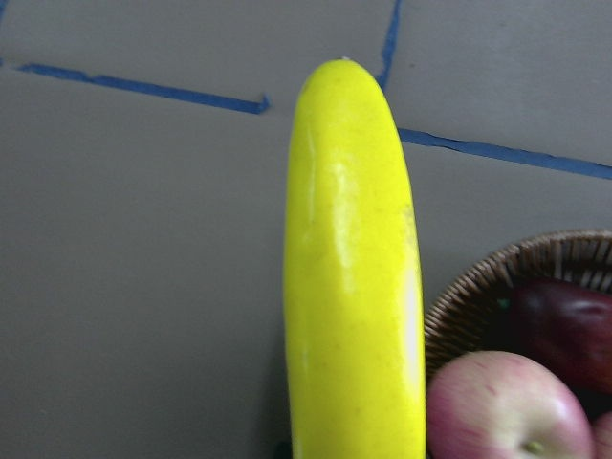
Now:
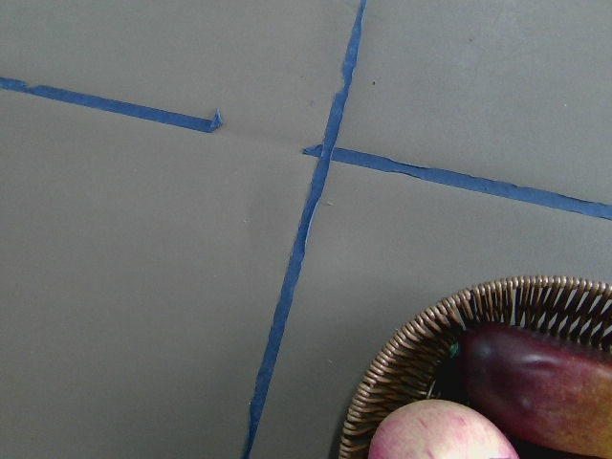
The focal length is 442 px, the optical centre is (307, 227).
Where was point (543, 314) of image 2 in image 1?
[586, 269]
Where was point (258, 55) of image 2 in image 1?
[303, 44]
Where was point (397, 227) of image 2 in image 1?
[439, 197]
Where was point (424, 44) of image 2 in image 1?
[459, 29]
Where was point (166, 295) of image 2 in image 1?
[217, 268]
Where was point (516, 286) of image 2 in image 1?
[561, 240]
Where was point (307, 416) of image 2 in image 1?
hidden
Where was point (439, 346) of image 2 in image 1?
[486, 304]
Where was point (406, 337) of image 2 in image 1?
[458, 290]
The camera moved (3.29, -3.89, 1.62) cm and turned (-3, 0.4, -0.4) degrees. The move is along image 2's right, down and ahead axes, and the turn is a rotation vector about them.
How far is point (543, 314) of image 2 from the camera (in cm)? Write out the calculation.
Match in image 1: (586, 269)
Lens distortion: small
With the camera's turn undone = (586, 269) rotated by (3, -0.4, 0.4) degrees = (580, 248)
Parallax in y = 248 - 314 = -66 px
Pixels from centre = 248 - 227 = 21 px
Depth = (focal length * move down - pixels from centre * move ahead) / parallax = (442 * (-3.89) - 21 * 1.62) / (-66) = (-1719.38 - 34.02) / (-66) = -1753.4 / (-66) = 26.6 cm
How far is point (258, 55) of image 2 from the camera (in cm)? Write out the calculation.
Match in image 1: (303, 44)
Lens distortion: small
With the camera's turn undone = (303, 44) rotated by (3, -0.4, 0.4) degrees = (301, 16)
Parallax in x = 301 - 258 = 43 px
Pixels from centre = 301 - 307 = -6 px
Depth = (focal length * move right - pixels from centre * move ahead) / parallax = (442 * 3.29 - (-6) * 1.62) / 43 = (1454.18 - (-9.72)) / 43 = 1463.9 / 43 = 34.0 cm
